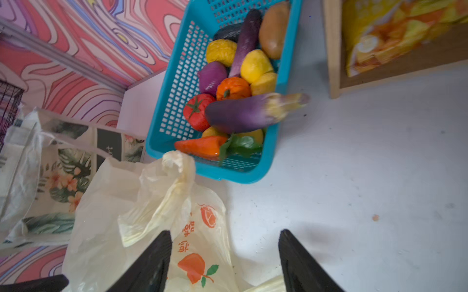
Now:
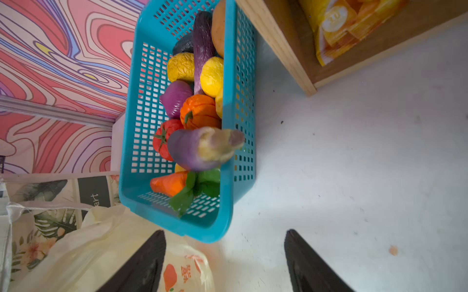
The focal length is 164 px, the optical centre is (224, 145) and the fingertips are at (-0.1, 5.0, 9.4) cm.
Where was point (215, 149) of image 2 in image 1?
[282, 106]
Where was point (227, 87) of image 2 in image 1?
[284, 71]
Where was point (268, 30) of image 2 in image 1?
[332, 35]
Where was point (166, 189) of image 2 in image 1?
[199, 147]
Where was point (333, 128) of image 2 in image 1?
[346, 126]
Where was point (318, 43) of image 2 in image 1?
[350, 59]
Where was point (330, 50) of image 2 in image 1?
[358, 66]
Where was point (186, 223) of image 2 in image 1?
[224, 169]
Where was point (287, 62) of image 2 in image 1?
[332, 65]
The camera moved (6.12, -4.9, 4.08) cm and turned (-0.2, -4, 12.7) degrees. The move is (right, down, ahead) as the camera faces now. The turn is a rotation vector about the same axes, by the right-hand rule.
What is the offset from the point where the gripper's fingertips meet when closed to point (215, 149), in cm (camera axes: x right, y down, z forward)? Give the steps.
Match in image 1: (282, 106)
Lens distortion: small
Without the rotation = (282, 106) rotated by (0.2, 4, -12.7) degrees = (285, 91)
Shift in x = 285 - 215 = 70 px
Pixels from centre = 285 - 224 = 61 px
Depth = (focal length · move right - pixels from centre · move ahead) / shift = (164 · 6.12 - 61 · 4.08) / 70 = (1003.68 - 248.88) / 70 = 754.8 / 70 = 10.8 cm
Right of the camera = (x - centre x) · depth / focal length = (215 - 224) · 10.8 / 164 = -0.6 cm
Down from the camera = (y - centre y) · depth / focal length = (149 - 145) · 10.8 / 164 = 0.3 cm
From the fingertips = (right, down, depth) - fingertips = (-0.6, 0.3, 10.8) - (-0.1, 5.0, 9.4) = (-0.5, -4.7, 1.4) cm
Between the fingers? no
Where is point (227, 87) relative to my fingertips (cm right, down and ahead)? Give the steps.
Match in image 1: (284, 71)
Lens distortion: small
Without the rotation = (284, 71) rotated by (0.2, 4, -12.7) degrees = (279, 55)
Shift in x = 279 - 227 = 52 px
Pixels from centre = 279 - 224 = 55 px
Depth = (focal length · move right - pixels from centre · move ahead) / shift = (164 · 6.12 - 55 · 4.08) / 52 = (1003.68 - 224.4) / 52 = 779.28 / 52 = 15.0 cm
Right of the camera ≈ 0.3 cm
Down from the camera ≈ -5.0 cm
From the fingertips = (right, down, depth) - fingertips = (0.3, -5.0, 15.0) - (-0.1, 5.0, 9.4) = (0.4, -10.0, 5.6) cm
Between the fingers? no
